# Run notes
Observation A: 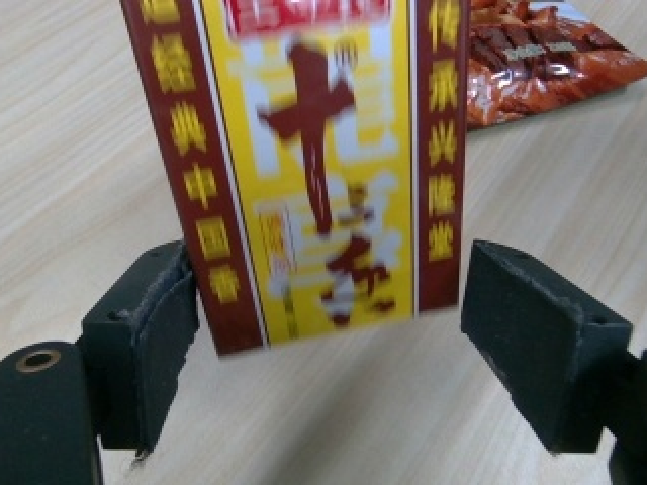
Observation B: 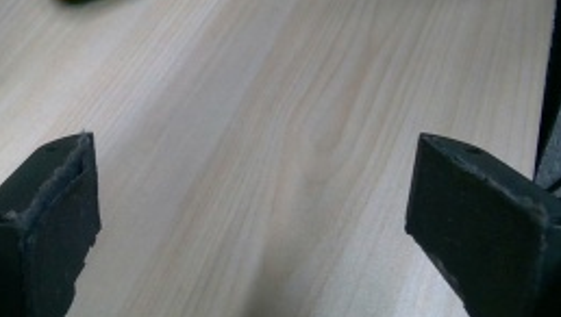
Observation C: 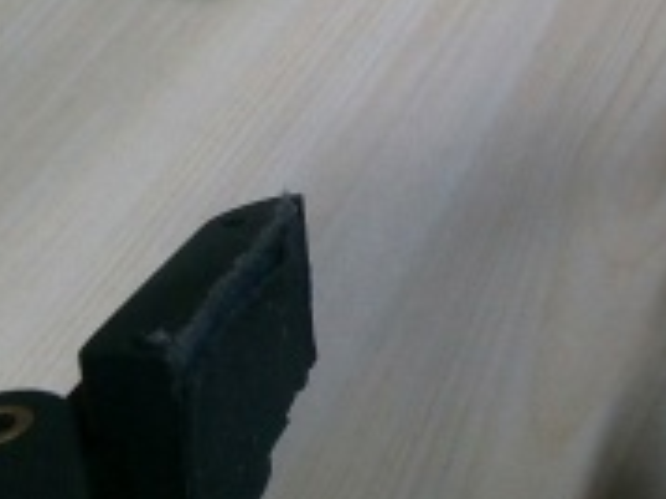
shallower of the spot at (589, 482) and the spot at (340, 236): The spot at (589, 482).
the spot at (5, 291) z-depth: 172 millimetres.
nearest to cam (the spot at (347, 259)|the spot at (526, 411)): The spot at (526, 411).
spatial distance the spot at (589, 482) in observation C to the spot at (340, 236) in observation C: 67 millimetres.
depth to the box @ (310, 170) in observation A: 76 millimetres.
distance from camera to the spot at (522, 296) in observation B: 77 millimetres.
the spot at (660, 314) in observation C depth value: 144 millimetres.
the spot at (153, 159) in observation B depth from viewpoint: 162 millimetres.
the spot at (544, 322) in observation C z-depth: 148 millimetres.
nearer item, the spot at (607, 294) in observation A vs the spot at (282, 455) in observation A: The spot at (282, 455) in observation A.
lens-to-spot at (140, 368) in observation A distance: 64 millimetres.
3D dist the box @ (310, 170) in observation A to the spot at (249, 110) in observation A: 14 millimetres.
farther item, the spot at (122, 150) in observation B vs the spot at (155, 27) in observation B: The spot at (155, 27) in observation B.
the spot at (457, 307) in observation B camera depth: 151 millimetres.
